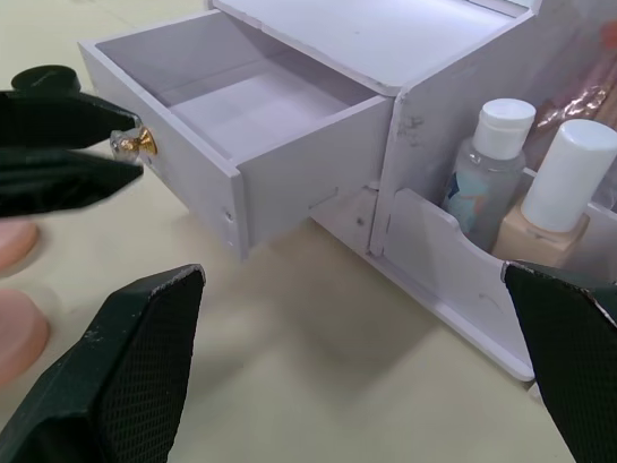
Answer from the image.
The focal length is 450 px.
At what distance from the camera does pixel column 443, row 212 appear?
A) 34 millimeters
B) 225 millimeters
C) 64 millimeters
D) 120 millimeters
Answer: B)
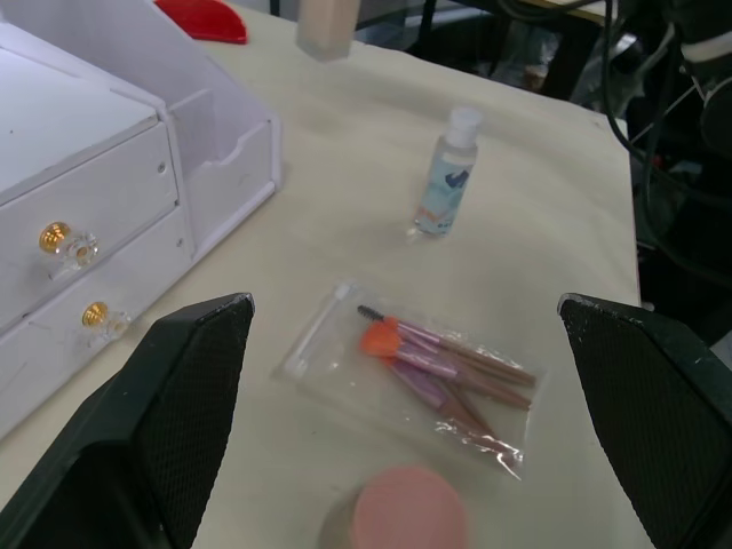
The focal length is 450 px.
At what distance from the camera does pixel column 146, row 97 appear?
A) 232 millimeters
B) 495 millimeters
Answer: A)
